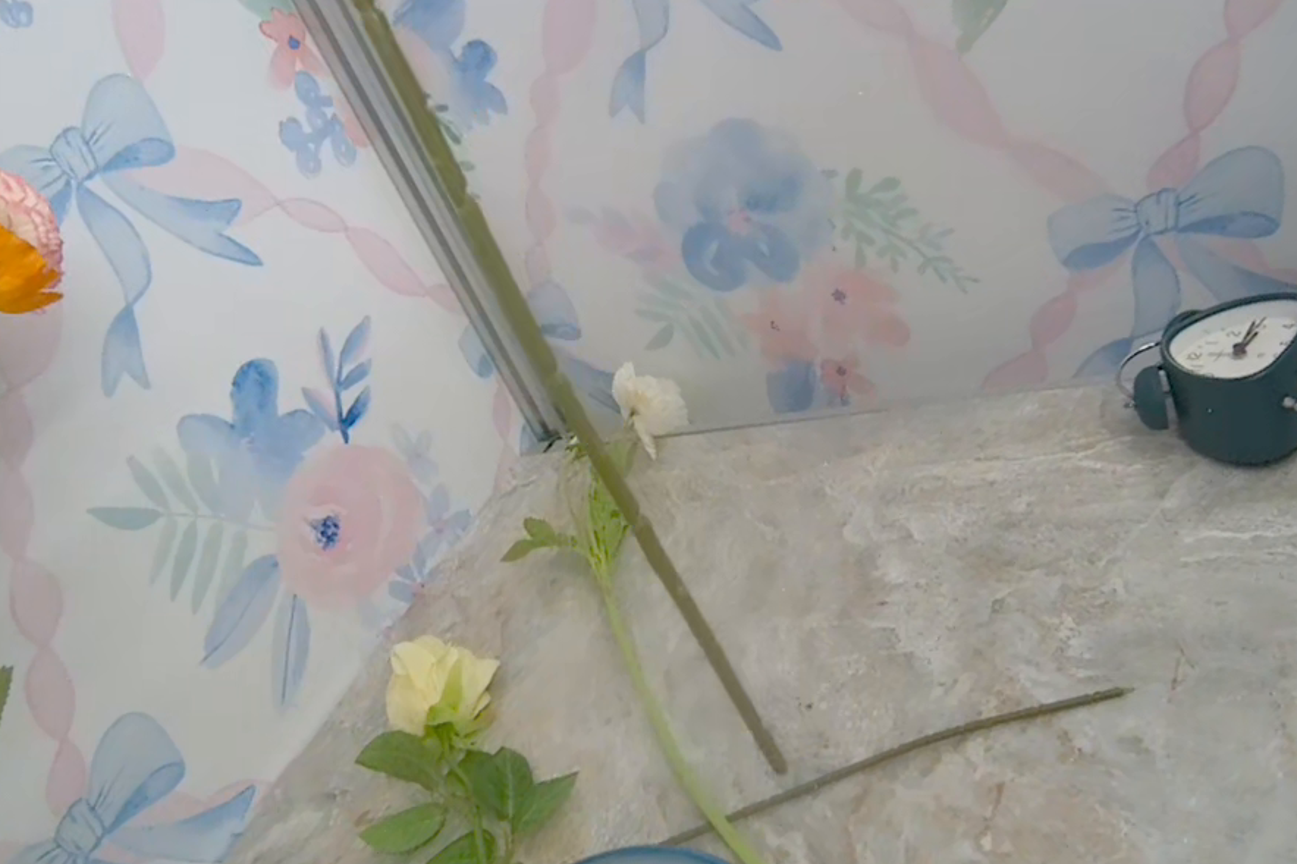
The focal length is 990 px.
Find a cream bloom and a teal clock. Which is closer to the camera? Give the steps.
Cream bloom: at (652, 404), depth: about 86.4 cm
Teal clock: at (1239, 361), depth: about 54.4 cm
Depths: 54.4 < 86.4
Closer to the camera: teal clock
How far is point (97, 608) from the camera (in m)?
0.637
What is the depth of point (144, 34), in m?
0.682
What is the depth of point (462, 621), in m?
0.752
